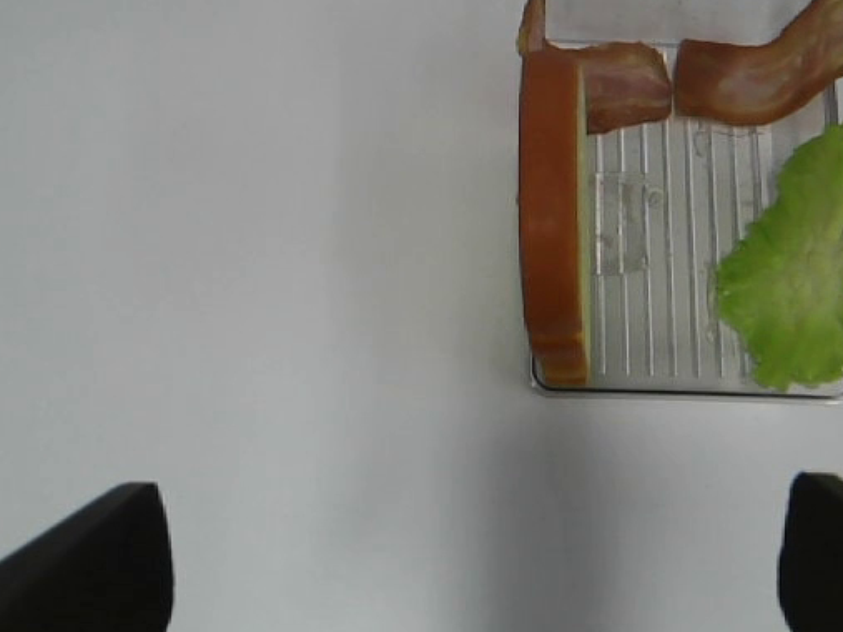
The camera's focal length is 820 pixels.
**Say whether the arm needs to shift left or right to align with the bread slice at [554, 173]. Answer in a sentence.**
Relative to the gripper, the bread slice at [554, 173] is on the right.

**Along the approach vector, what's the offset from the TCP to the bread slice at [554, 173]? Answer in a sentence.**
Counting only the direction the gripper points, the bread slice at [554, 173] is ahead of the jaw tips by 6.0 inches.

